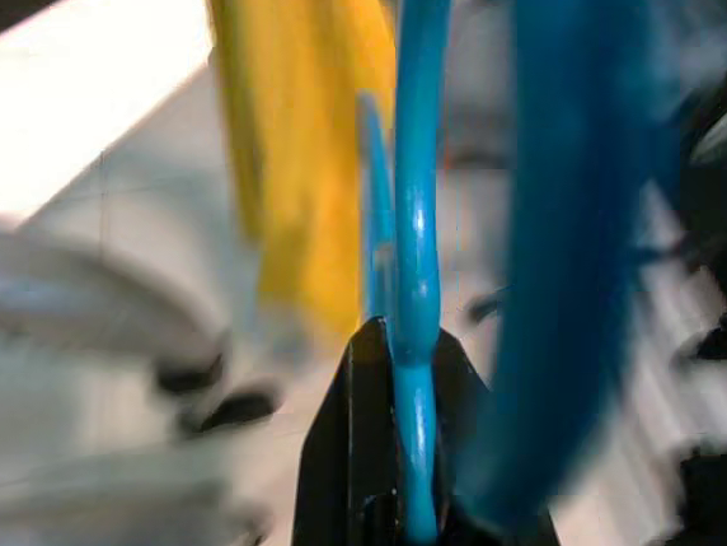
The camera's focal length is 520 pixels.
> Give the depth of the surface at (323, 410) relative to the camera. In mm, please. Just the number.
80
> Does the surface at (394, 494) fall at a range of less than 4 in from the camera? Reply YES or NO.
YES.
